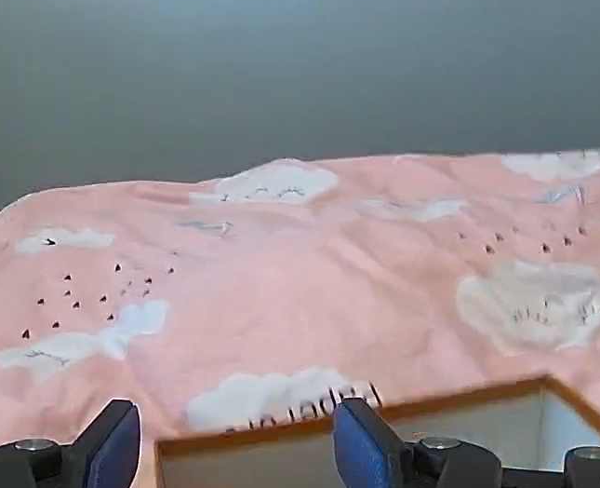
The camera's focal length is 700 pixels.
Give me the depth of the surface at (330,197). 118.6 centimetres
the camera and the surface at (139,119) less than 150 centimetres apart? no
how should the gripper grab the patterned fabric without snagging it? Pinch a loose fold gently
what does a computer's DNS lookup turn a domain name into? An IP address
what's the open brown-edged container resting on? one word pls Fabric
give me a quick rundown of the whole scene A pink cloth printed with white sleepy-faced clouds and small dark marks is spread out in front of a plain grey background. An open container with a brown rim and pale inside sits at the bottom of the view, partly cut off. Two dark gripper fingers with bluish pads reach in from the bottom edge.
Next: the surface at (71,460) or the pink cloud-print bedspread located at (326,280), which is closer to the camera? the surface at (71,460)
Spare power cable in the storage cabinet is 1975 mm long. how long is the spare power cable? 1975 mm
